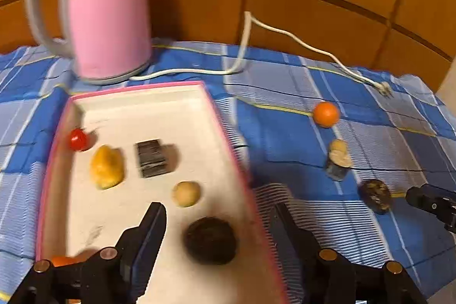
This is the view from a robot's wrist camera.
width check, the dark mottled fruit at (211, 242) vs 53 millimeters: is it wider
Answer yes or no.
No
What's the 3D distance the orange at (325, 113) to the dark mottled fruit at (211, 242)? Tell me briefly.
251 millimeters
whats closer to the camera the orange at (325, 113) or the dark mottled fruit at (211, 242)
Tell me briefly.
Should be the dark mottled fruit.
